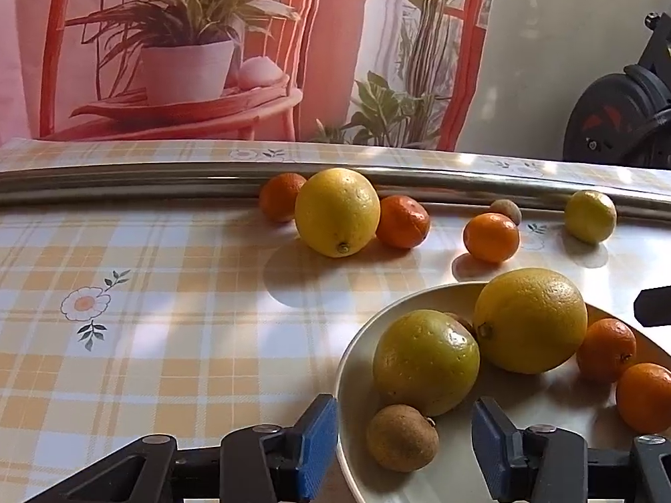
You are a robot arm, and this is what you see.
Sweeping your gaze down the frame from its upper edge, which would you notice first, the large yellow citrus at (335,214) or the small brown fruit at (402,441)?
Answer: the large yellow citrus
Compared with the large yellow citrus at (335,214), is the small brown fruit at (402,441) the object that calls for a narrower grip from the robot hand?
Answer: yes
